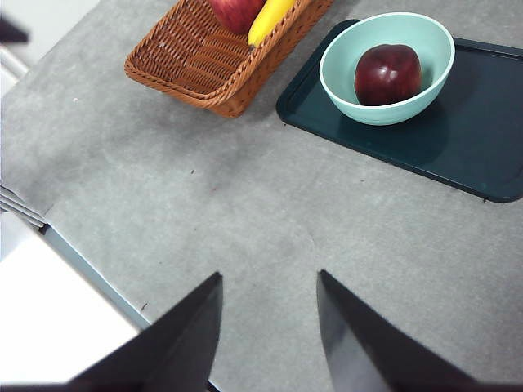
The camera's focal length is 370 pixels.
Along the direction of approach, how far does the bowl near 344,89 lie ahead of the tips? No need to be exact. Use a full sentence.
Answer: The axial distance from the jaws to the bowl near 344,89 is 12 inches.
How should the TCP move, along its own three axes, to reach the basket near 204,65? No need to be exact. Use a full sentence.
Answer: In the end effector's frame, the offset from the fingertips to the basket near 204,65 is 3 inches to the left, 2 inches up and 17 inches forward.
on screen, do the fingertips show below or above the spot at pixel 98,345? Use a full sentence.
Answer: In the image, the fingertips are above the spot at pixel 98,345.
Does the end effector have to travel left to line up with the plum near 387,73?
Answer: no
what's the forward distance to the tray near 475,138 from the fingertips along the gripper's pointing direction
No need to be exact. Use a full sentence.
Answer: Ignoring sideways offset, the tray near 475,138 is ahead of the fingertips along the tool axis by 9 inches.
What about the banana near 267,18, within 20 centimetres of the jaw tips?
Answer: no
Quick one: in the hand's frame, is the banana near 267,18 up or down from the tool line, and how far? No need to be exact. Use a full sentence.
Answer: The up/down move of the end effector in its own frame that lines it up with the banana near 267,18 is 4 inches up.
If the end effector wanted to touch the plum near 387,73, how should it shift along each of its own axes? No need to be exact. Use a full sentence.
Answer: Measured from the fingertips in the gripper frame, the plum near 387,73 lies 4 inches to the right, 2 inches up and 10 inches forward.
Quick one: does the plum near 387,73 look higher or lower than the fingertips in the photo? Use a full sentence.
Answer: The plum near 387,73 is higher in the photo.
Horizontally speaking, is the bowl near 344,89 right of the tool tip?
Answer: yes
